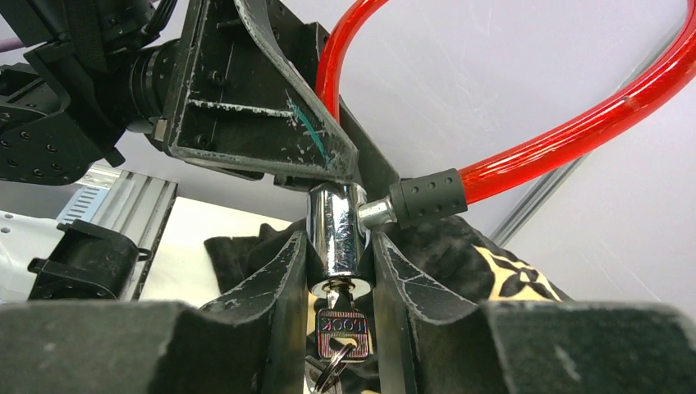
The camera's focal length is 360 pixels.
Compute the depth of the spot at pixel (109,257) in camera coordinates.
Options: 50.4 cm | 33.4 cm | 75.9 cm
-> 33.4 cm
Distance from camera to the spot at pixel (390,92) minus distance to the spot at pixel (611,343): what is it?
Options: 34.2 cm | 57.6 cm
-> 57.6 cm
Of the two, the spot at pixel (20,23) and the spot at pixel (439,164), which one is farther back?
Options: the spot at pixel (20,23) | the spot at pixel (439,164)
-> the spot at pixel (439,164)
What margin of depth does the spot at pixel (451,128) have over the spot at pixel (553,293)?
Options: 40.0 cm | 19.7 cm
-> 19.7 cm
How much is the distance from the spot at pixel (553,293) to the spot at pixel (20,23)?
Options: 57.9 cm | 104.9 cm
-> 57.9 cm
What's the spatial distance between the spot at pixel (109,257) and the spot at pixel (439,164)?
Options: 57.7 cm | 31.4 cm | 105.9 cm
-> 57.7 cm
